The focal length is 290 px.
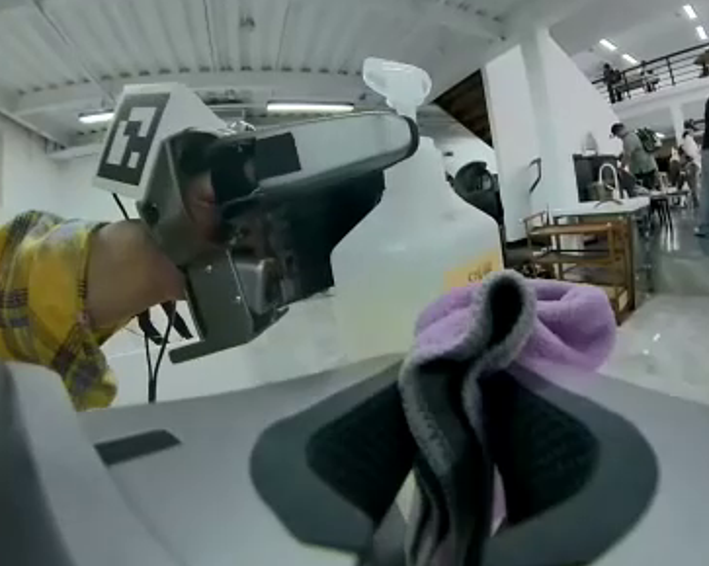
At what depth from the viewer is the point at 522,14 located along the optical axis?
67.78 inches

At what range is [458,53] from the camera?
2616 millimetres

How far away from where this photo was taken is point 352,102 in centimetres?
375.4

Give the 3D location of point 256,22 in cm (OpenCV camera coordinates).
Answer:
(-108.7, -223.4, 214.0)

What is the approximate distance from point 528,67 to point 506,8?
2.266 ft

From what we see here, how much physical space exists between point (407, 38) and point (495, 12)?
95.8cm

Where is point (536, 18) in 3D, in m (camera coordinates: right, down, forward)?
(1.479, -2.368, 1.615)

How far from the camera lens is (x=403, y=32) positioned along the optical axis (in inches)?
92.86

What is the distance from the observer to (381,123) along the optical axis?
11.9 centimetres

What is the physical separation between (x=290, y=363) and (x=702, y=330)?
2607mm

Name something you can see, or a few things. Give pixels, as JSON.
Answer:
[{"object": "soft cloth", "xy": [536, 321]}]

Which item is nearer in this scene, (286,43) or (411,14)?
(411,14)

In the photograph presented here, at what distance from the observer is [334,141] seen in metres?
0.12

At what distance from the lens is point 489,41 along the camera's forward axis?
2.20 metres

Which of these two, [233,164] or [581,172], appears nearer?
[233,164]

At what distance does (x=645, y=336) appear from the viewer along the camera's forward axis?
121.3 cm

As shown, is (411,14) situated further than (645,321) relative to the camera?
Yes

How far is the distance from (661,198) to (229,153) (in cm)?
337.8
